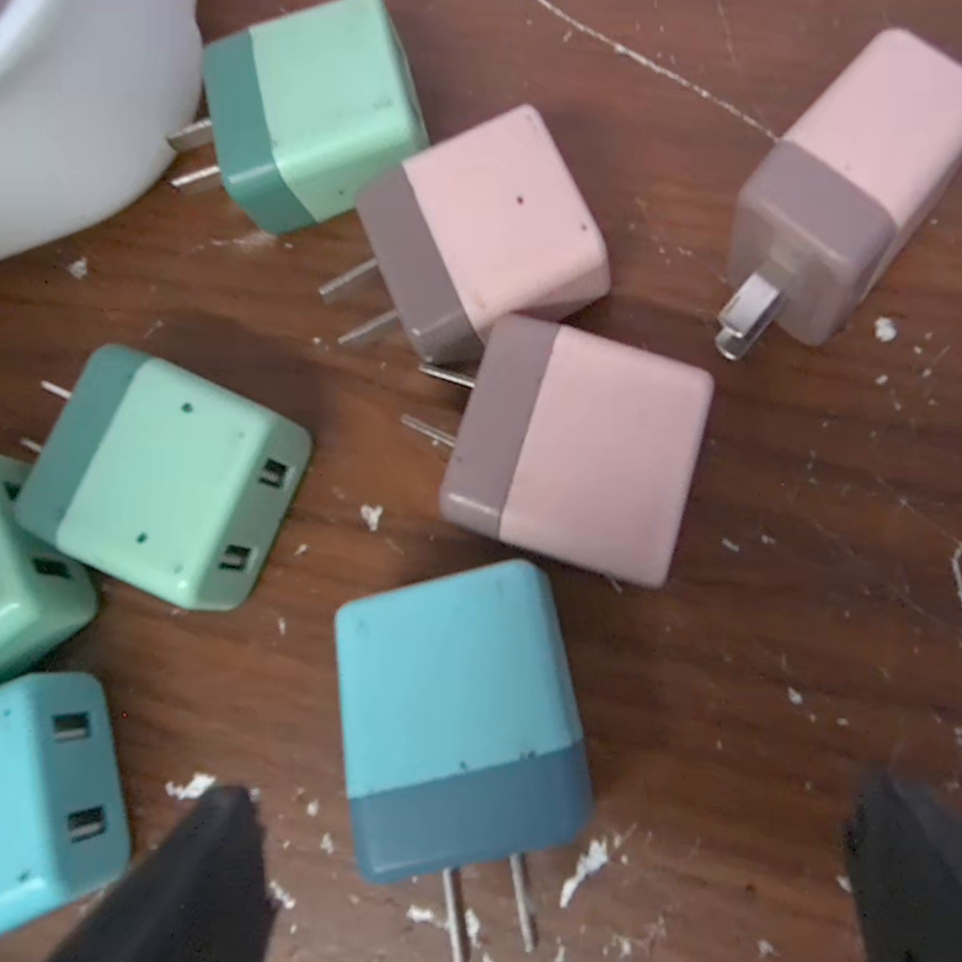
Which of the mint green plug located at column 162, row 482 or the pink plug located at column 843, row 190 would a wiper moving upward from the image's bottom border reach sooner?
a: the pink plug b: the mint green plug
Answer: b: the mint green plug
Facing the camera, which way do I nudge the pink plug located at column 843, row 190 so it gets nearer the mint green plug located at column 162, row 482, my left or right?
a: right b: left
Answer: a: right
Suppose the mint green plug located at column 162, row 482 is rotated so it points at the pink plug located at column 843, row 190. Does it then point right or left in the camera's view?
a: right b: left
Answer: a: right
